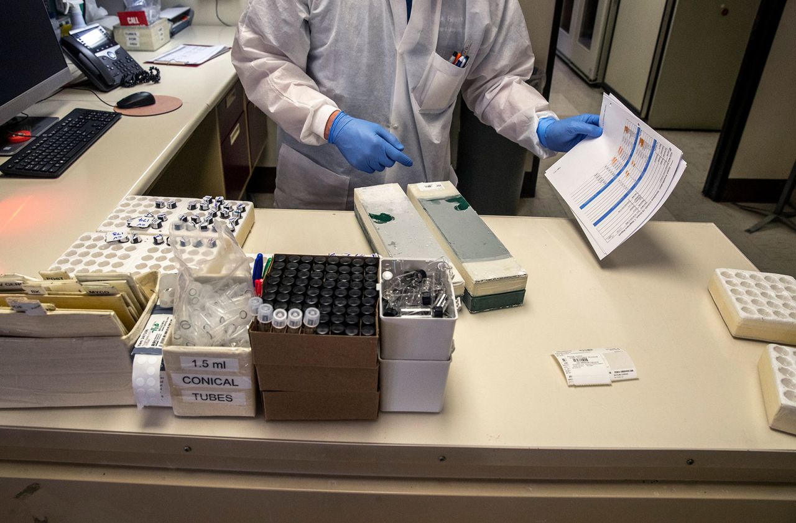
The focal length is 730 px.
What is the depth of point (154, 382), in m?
0.941
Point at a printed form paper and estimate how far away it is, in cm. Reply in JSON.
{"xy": [617, 178], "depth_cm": 125.9}
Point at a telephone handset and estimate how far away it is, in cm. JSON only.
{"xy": [99, 56], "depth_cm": 190.3}
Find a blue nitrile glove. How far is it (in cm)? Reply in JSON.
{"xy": [366, 144], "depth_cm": 130.9}
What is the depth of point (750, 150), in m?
2.804
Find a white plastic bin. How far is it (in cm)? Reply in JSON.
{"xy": [415, 326], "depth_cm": 90.5}
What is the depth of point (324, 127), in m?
1.354
